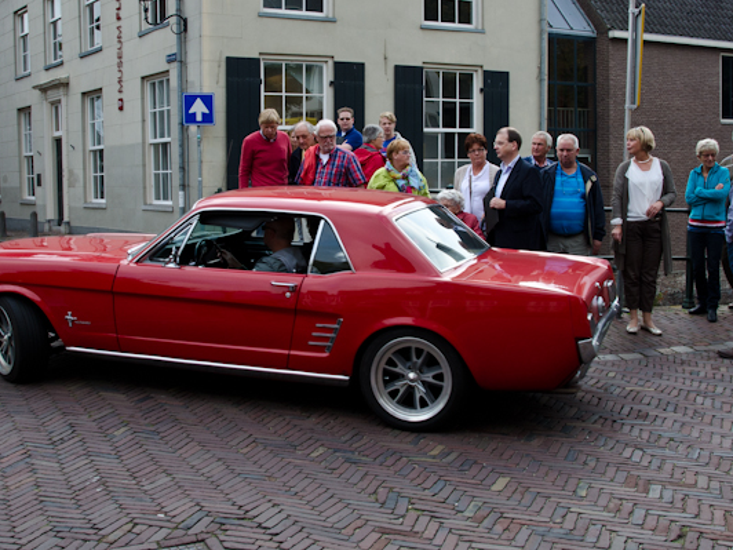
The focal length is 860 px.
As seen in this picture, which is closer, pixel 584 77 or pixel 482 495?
pixel 482 495

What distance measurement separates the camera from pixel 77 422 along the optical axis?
5.31m

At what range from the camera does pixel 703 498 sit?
166 inches

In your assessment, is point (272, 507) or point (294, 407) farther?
point (294, 407)

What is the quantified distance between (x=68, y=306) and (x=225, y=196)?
4.41ft

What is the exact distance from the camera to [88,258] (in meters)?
6.00

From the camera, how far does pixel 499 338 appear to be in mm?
4920

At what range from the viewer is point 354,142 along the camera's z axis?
9.07 meters

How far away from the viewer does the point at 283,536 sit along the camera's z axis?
12.3 feet

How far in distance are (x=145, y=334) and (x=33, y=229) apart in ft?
49.5

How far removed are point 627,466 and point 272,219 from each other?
8.54 ft

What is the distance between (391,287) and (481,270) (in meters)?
0.59

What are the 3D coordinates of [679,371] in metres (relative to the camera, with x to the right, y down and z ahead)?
(2.41, 0.73, 6.74)

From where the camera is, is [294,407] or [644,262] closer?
[294,407]

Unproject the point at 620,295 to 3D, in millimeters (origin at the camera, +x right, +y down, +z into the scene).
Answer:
(2666, 209, 9154)

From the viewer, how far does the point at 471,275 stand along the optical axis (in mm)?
5192

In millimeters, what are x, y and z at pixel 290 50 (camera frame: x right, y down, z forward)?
(-1331, -3904, 14764)

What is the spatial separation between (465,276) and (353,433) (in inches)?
44.7

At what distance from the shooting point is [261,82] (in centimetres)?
1460

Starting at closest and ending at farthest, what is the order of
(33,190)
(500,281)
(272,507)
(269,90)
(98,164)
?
(272,507) → (500,281) → (269,90) → (98,164) → (33,190)

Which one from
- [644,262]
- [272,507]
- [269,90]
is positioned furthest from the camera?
[269,90]

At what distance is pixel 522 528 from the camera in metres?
3.85

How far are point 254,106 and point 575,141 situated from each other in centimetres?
789
